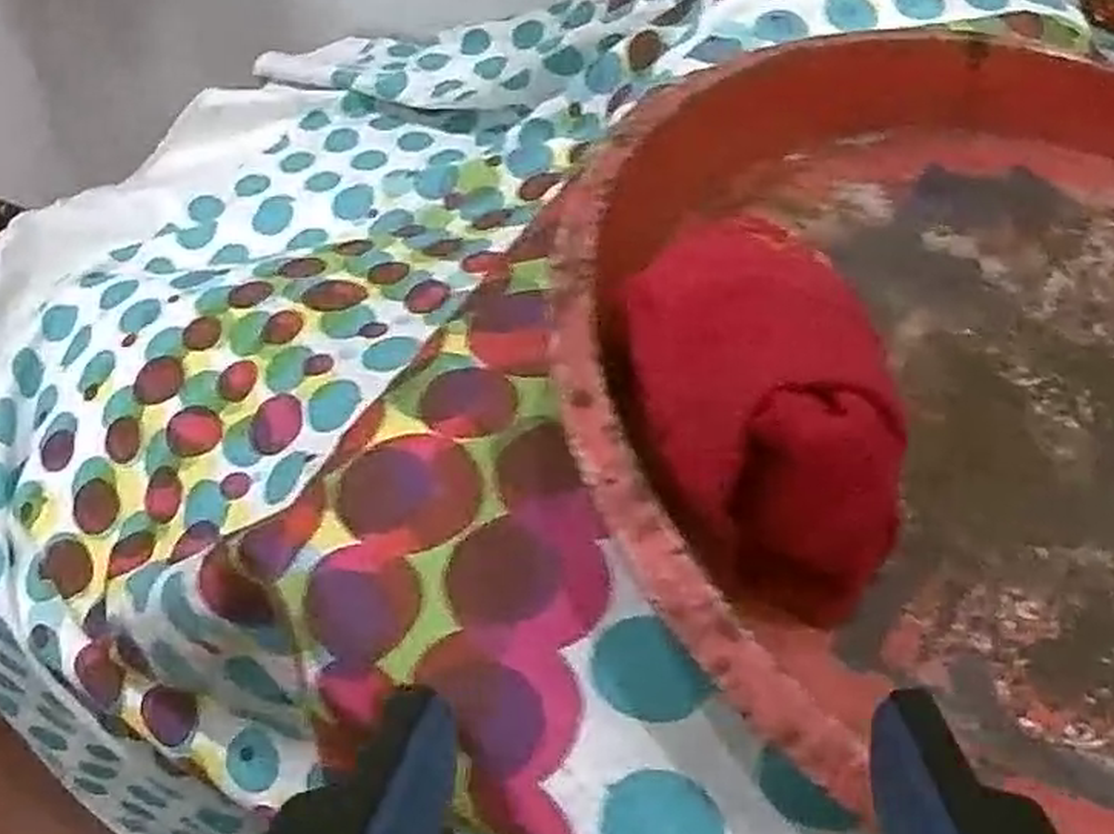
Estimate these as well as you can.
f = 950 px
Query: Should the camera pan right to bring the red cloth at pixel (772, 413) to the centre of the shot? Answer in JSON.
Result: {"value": "yes"}
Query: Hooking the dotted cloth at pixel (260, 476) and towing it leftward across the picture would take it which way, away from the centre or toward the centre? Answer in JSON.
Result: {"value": "away from the centre"}
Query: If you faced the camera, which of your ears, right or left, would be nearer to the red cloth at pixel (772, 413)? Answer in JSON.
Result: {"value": "left"}
